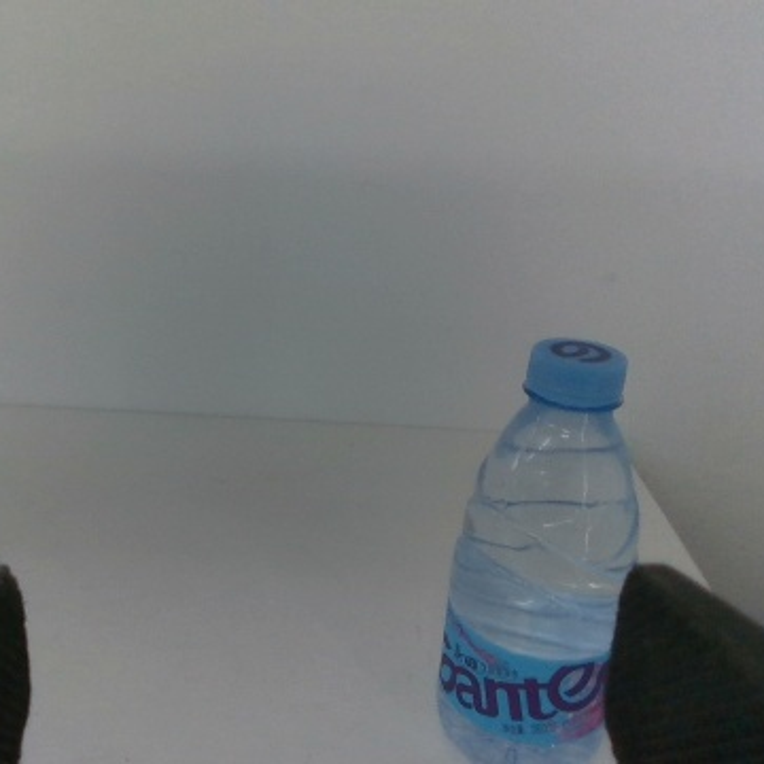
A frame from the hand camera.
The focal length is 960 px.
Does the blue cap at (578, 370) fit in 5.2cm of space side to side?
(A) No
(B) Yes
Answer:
B
